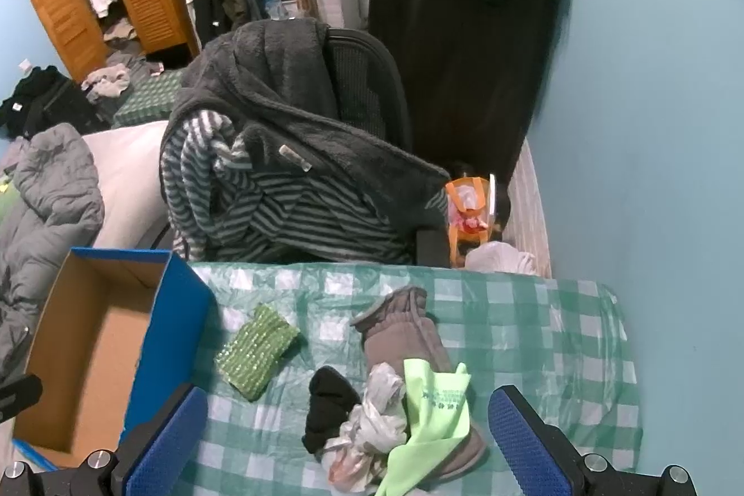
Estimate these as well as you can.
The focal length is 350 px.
Left or right: which way does the lime cloth at (431, 422) travel to reach the green knitted cloth at (257, 350) in this shot?
Answer:
left
i want the crumpled pale bag at (367, 433) where the brown sock at (406, 329) is. how far left/right, up/down and forward/back in camera terms? (in cm)
Answer:
4.3cm right, 9.2cm up, 5.3cm forward
From the black sock at (328, 408) to the green knitted cloth at (257, 350): what is the 3D move in camera-relative left/right, up/down and forward/back? (in cm)
Answer:
8.7cm left, 5.2cm up, 5.3cm forward
Does the brown sock at (406, 329) need to move down or up in the image so that it reaches the lime cloth at (431, 422)?
Answer:
down
